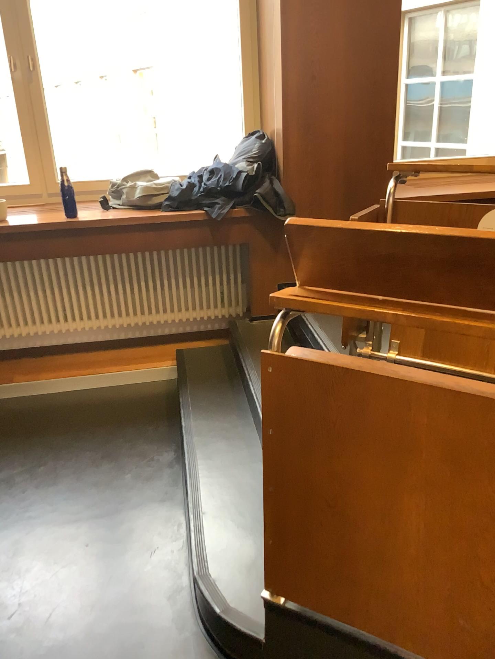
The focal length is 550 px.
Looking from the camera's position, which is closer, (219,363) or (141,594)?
(141,594)

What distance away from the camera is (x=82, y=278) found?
10.7ft

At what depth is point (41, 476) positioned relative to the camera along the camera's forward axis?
2391 mm

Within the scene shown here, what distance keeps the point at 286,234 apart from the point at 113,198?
2.13 meters

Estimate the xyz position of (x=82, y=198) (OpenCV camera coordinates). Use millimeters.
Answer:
(-991, -752, 3330)

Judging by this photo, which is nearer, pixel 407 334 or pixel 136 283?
pixel 407 334

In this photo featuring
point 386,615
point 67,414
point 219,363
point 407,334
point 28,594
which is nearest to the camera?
point 386,615

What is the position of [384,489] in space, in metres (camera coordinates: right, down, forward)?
(0.27, 0.33, 1.09)

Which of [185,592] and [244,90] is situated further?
[244,90]

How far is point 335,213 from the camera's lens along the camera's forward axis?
9.54 ft

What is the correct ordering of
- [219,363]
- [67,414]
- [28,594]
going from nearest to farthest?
[28,594]
[67,414]
[219,363]

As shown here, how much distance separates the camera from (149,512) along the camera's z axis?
7.05 feet

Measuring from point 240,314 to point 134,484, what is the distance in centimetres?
130

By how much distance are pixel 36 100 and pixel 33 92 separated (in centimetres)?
4

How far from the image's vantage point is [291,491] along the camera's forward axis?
1204mm

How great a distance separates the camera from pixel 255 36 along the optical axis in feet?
10.5

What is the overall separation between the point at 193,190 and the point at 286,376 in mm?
2022

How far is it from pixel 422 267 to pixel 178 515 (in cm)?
151

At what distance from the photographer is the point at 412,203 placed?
250 cm

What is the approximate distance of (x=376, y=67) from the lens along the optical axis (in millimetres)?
2758

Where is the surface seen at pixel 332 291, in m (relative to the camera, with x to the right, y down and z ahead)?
(0.18, -0.07, 1.15)

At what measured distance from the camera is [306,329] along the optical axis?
2.28 metres

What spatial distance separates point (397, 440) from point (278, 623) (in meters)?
0.66
